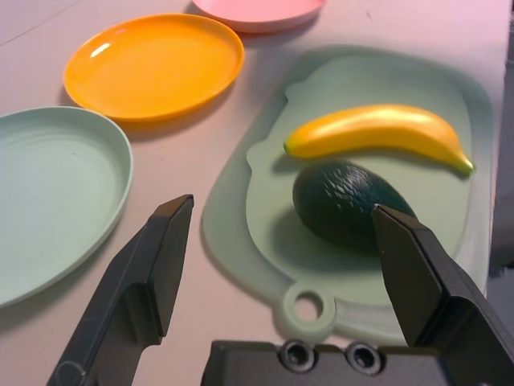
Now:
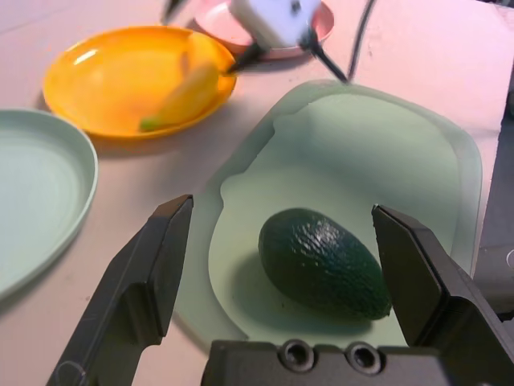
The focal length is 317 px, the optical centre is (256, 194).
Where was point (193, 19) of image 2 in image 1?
[192, 4]
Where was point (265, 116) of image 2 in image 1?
[276, 86]
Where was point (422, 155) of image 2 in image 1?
[432, 104]
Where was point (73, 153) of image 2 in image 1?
[104, 140]
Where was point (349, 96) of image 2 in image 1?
[354, 58]
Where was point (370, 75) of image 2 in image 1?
[372, 34]
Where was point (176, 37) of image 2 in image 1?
[181, 23]
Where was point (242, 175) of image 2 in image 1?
[265, 142]
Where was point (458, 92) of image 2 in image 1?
[461, 41]
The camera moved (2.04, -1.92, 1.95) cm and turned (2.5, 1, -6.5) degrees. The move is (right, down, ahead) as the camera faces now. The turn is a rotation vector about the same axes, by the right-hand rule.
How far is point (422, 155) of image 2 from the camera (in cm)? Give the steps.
Match in image 1: (432, 104)
Lens distortion: small
Without the rotation = (432, 104) rotated by (-2.5, -1, 6.5) degrees = (431, 139)
Shift in y = 139 - 155 = -16 px
Pixels from centre = 139 - 194 = -55 px
Depth = (focal length · move down - pixels from centre · move ahead) / shift = (317 · (-1.92) - (-55) · 1.95) / (-16) = (-608.64 - (-107.25)) / (-16) = -501.39 / (-16) = 31.3 cm
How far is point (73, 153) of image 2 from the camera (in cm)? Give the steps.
Match in image 1: (104, 140)
Lens distortion: small
Without the rotation = (104, 140) rotated by (-2.5, -1, 6.5) degrees = (105, 137)
Shift in x = 105 - 73 = 32 px
Pixels from centre = 105 - 256 = -151 px
Depth = (focal length · move right - pixels from centre · move ahead) / shift = (317 · 2.04 - (-151) · 1.95) / 32 = (646.68 - (-294.45)) / 32 = 941.13 / 32 = 29.4 cm
